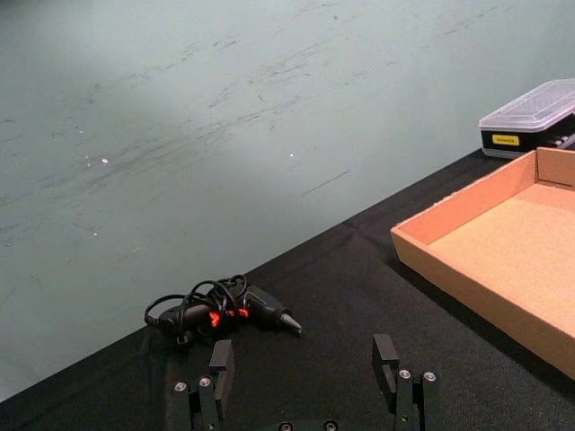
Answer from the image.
**Question:** Work out how far point (534, 394) is from the camera's viewpoint. Give it in millimetres.
**Answer:** approx. 209 millimetres

**Question:** Distance, point (534, 394) to point (200, 218)? Give it in millimetres.
**Answer:** approx. 586 millimetres

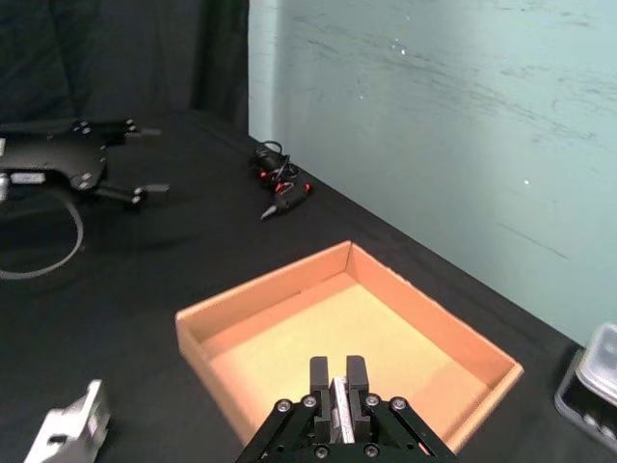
**Question:** Work out how far point (229, 188) is from the camera's viewpoint. Give it in millimetres.
**Answer:** approx. 556 millimetres

**Question:** Distance, point (469, 195) to point (168, 333)? Give it in millimetres.
**Answer:** approx. 596 millimetres

